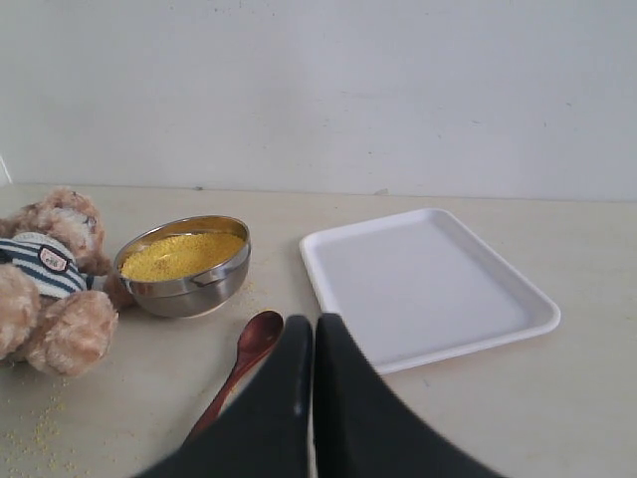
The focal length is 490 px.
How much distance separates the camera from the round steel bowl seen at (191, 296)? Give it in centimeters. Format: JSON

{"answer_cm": 46.2}

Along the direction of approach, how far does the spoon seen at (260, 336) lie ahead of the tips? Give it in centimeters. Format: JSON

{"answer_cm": 29.3}

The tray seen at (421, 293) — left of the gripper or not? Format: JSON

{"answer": false}

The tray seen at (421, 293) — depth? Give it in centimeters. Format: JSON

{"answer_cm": 49.2}

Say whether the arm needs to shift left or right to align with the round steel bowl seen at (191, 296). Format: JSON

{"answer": "left"}

